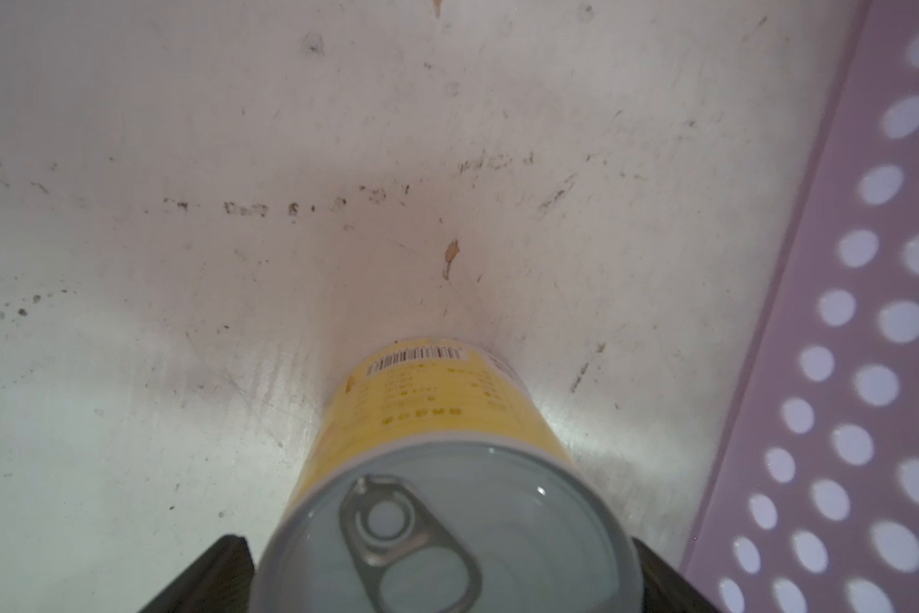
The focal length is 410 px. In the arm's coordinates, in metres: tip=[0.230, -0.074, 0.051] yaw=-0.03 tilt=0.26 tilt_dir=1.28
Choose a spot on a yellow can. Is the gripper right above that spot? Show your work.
Yellow can: at (441, 407)
Spot straight below the gripper: (427, 560)
Gap right in the image ≈ 0.003 m
Gap up in the image ≈ 0.038 m
Image right, in the arm's axes = (cos(yaw), sin(yaw)) = (cos(-0.03), sin(-0.03)) = (1.000, -0.030)
Image up, in the arm's axes = (-sin(yaw), cos(yaw)) = (0.030, 1.000)
Move = gap right × image right + gap up × image up = 0.003 × (1.000, -0.030) + 0.038 × (0.030, 1.000) = (0.004, 0.038) m
Goal = tip + move = (0.230, -0.074) + (0.004, 0.038) = (0.234, -0.036) m
Length of the move = √(0.004² + 0.038²) = 0.038 m
Lined up (within 0.02 m)? 0.038 ≥ 0.02, so no
